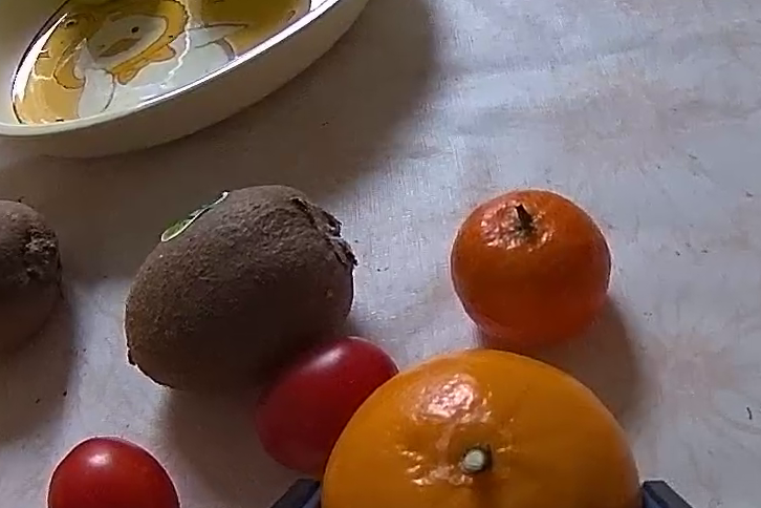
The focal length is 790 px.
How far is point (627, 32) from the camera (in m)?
0.268
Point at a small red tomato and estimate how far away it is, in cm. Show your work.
Position in the image: (304, 411)
Opposite edges: (274, 459), (362, 339)
Size in pixels = √((362 − 274)² + (459 − 339)²) = 149 px
Real size ≈ 3.5 cm
Depth = focal length × real size ÷ size in pixels = 790 × 3.5 ÷ 149 = 18.6 cm
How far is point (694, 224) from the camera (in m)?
0.217
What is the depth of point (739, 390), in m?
0.186
